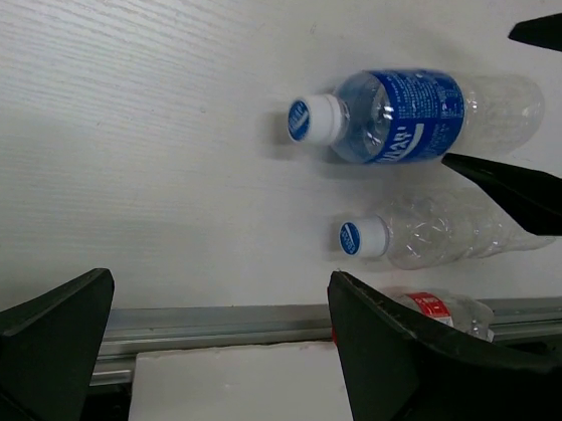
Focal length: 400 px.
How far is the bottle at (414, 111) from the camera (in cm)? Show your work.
Physical span ≈ 5.9 cm
Edges: (414, 69), (416, 161)
Apparent span = sqrt((416 - 414)^2 + (161 - 69)^2) = 92 px
Distance = focal length * physical span / apparent span = 400 * 5.9 / 92 = 25.7 cm
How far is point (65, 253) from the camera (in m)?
0.231
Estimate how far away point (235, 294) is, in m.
0.289
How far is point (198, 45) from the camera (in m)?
0.236
